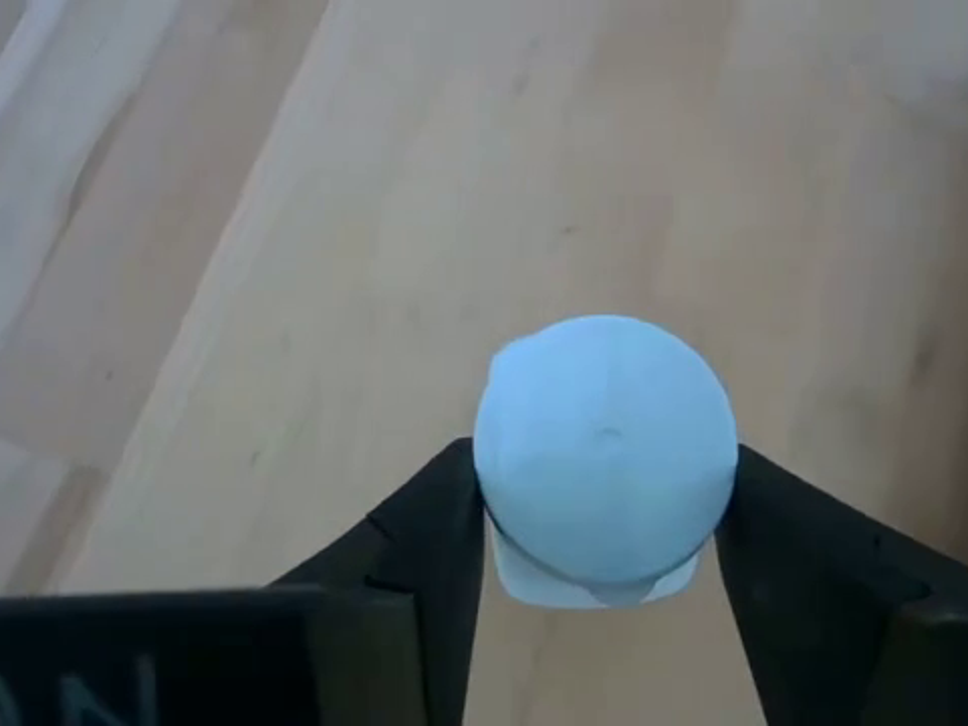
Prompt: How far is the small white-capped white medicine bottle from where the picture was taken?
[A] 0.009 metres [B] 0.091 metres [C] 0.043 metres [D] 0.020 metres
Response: [B] 0.091 metres

